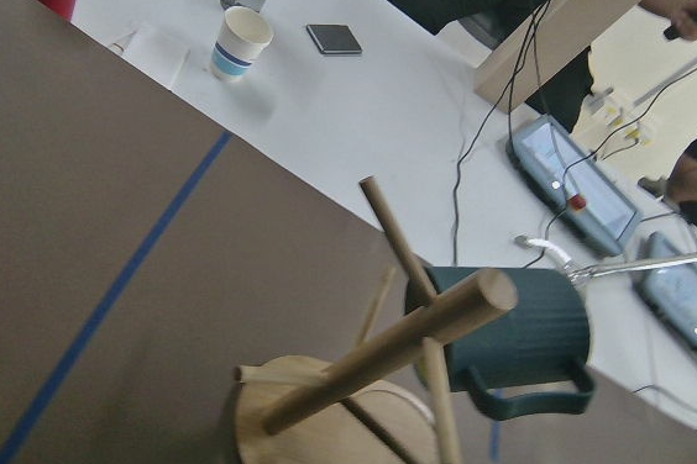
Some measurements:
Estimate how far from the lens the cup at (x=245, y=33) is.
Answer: roughly 795 millimeters
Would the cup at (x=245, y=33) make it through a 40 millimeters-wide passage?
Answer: no
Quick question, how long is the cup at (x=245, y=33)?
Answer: roughly 103 millimeters
